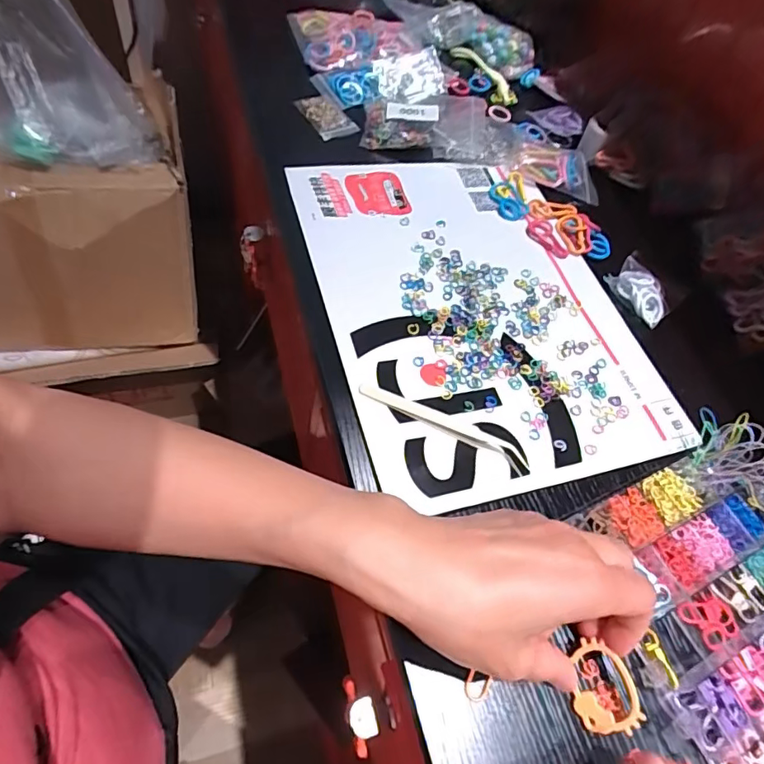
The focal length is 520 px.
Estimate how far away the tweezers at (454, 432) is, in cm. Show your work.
Edges: (361, 384), (529, 471)
Real span across the view ≈ 12.7 cm
Apparent span = √((529 − 361)² + (471 − 384)²) = 189 px
Distance = focal length × real span / apparent span = 520 × 12.7 / 189 = 34.9 cm
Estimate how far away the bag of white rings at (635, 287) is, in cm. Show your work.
Edges: (605, 276), (655, 327)
Real span across the view ≈ 6.2 cm
Apparent span = √((655 − 605)² + (327 − 276)²) = 71 px
Distance = focal length × real span / apparent span = 520 × 6.2 / 71 = 45.4 cm
